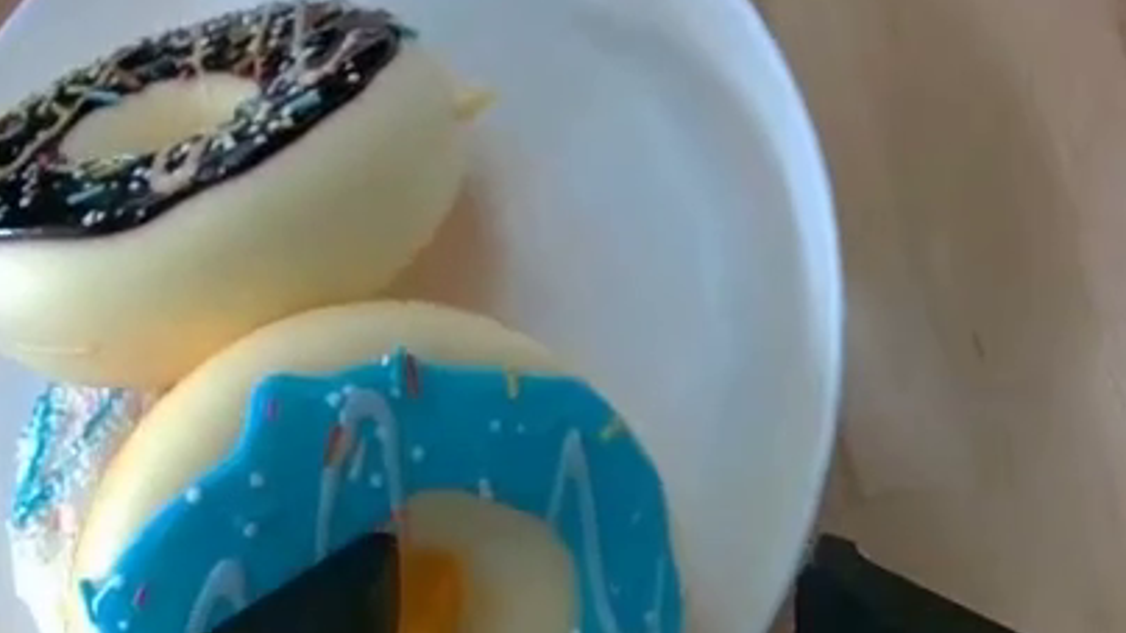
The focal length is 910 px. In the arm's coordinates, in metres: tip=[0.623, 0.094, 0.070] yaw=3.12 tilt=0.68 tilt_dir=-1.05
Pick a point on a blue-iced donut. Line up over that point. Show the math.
Blue-iced donut: pixel (525, 478)
Going straight down, the gripper lands at: (631, 590)
Offset right in the image ~ -0.008 m
Offset up in the image ~ 0.013 m
Image right, in the arm's axes = (cos(yaw), sin(yaw)) = (cos(3.12), sin(3.12)) = (-1.000, 0.022)
Image up, in the arm's axes = (-sin(yaw), cos(yaw)) = (-0.022, -1.000)
Move = offset right * image right + offset up * image up = -0.008 * (-1.000, 0.022) + 0.013 * (-0.022, -1.000) = (0.008, -0.013) m
Goal = tip + move = (0.623, 0.094) + (0.008, -0.013) = (0.631, 0.081) m
Length of the move = sqrt(0.008**2 + (-0.013)**2) = 0.015 m
Lined up to begin with (within 0.02 m)? 0.015 < 0.02, so yes
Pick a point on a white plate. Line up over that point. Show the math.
White plate: pixel (751, 227)
Going straight down, the gripper lands at: (631, 590)
Offset right in the image ~ 0.015 m
Offset up in the image ~ 0.056 m
Image right, in the arm's axes = (cos(yaw), sin(yaw)) = (cos(3.12), sin(3.12)) = (-1.000, 0.022)
Image up, in the arm's axes = (-sin(yaw), cos(yaw)) = (-0.022, -1.000)
Move = offset right * image right + offset up * image up = 0.015 * (-1.000, 0.022) + 0.056 * (-0.022, -1.000) = (-0.016, -0.056) m
Goal = tip + move = (0.623, 0.094) + (-0.016, -0.056) = (0.607, 0.038) m
Length of the move = sqrt((-0.016)**2 + (-0.056)**2) = 0.058 m
Lined up to begin with (within 0.02 m)? 0.058 >= 0.02, so no
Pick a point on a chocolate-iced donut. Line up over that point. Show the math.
Chocolate-iced donut: pixel (190, 171)
Going straight down, the gripper lands at: (631, 590)
Offset right in the image ~ -0.047 m
Offset up in the image ~ 0.052 m
Image right, in the arm's axes = (cos(yaw), sin(yaw)) = (cos(3.12), sin(3.12)) = (-1.000, 0.022)
Image up, in the arm's axes = (-sin(yaw), cos(yaw)) = (-0.022, -1.000)
Move = offset right * image right + offset up * image up = -0.047 * (-1.000, 0.022) + 0.052 * (-0.022, -1.000) = (0.046, -0.053) m
Goal = tip + move = (0.623, 0.094) + (0.046, -0.053) = (0.669, 0.041) m
Length of the move = sqrt(0.046**2 + (-0.053)**2) = 0.070 m
Lined up to begin with (within 0.02 m)? 0.070 >= 0.02, so no
